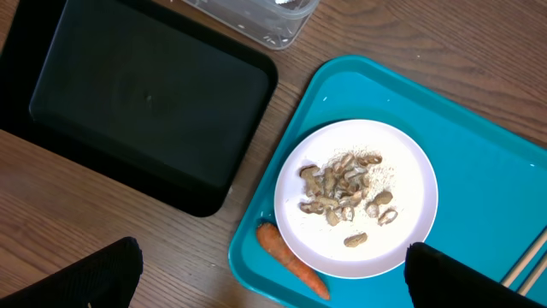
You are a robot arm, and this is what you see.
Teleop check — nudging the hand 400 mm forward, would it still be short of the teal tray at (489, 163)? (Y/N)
N
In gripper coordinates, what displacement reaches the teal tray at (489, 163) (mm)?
Right: 257 mm, then down: 82 mm, then forward: 221 mm
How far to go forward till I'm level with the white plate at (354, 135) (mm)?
Approximately 224 mm
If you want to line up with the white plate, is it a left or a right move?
Right
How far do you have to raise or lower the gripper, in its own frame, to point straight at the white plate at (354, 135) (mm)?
Down: 48 mm
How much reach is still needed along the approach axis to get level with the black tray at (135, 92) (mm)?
Approximately 249 mm
